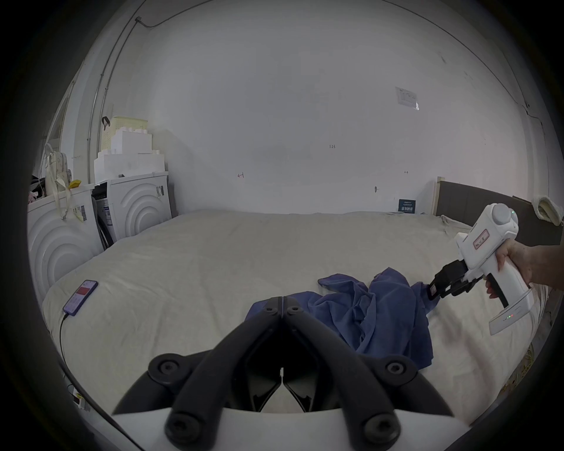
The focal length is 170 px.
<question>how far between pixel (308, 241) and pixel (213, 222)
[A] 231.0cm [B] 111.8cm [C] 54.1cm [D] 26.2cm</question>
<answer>C</answer>
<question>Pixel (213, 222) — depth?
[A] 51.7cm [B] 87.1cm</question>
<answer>B</answer>
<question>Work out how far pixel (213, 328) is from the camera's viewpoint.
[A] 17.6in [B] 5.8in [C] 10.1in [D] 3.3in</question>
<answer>C</answer>
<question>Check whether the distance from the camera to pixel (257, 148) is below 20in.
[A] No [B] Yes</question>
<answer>A</answer>
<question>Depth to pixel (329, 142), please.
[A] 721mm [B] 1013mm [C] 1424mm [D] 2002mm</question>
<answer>B</answer>
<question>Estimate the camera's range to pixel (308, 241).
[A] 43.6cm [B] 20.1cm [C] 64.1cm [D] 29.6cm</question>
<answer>C</answer>
